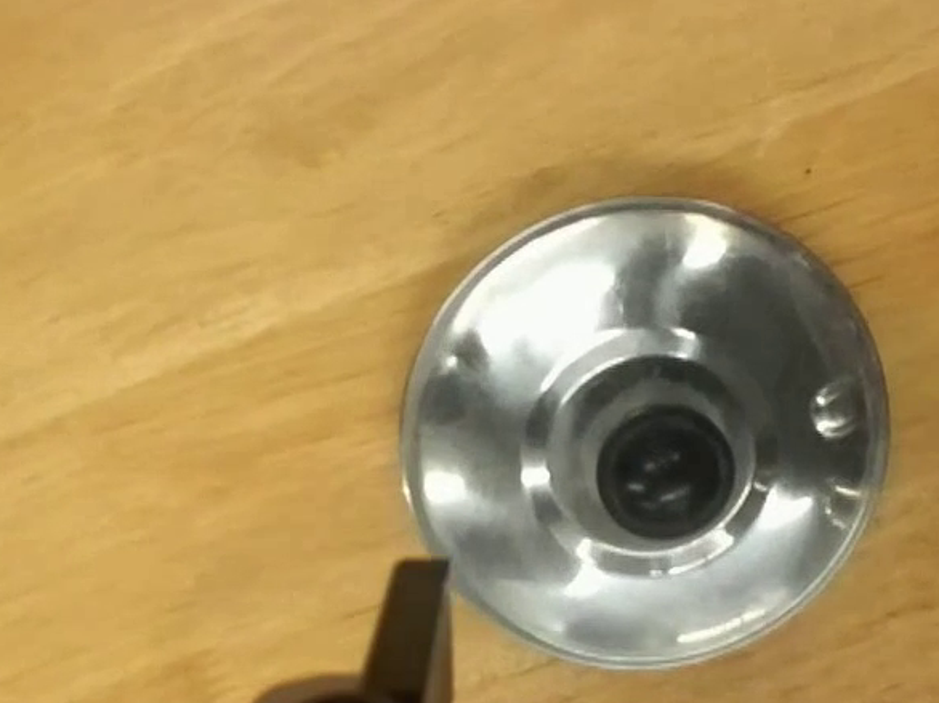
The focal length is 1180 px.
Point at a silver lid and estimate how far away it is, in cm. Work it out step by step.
Pixel: (648, 386)
Endpoints: (433, 325), (857, 537)
Span in pixels = √((857 - 433)² + (537 - 325)²) = 474 px
Actual span ≈ 9.4 cm
Distance from the camera = focal length × actual span / span in pixels = 1180 × 9.4 / 474 = 23.4 cm
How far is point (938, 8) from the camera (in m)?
0.216
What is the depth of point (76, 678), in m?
0.249
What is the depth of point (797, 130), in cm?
22.1
